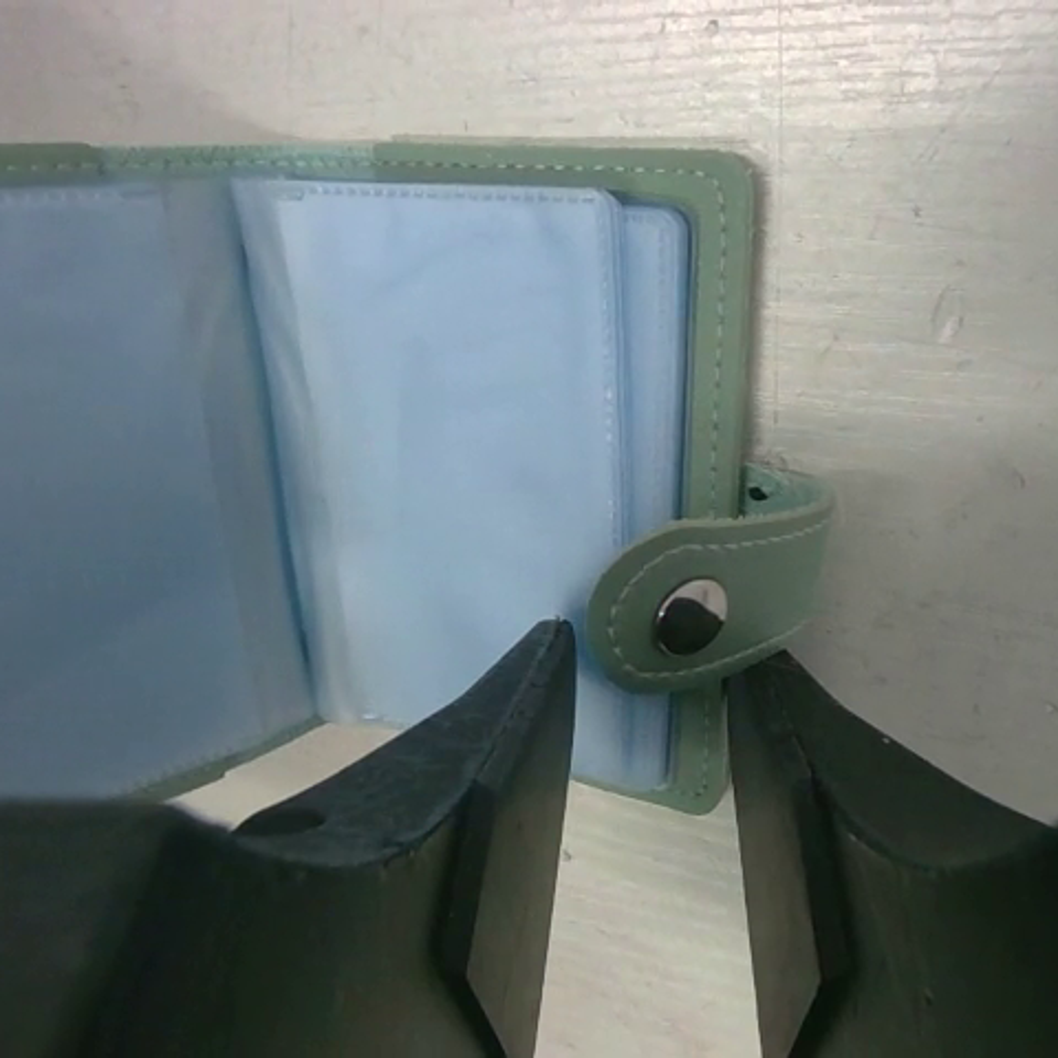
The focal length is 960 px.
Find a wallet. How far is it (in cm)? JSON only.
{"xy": [230, 419], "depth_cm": 15.4}
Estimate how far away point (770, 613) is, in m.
0.140
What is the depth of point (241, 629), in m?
0.161
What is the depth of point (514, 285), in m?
0.136
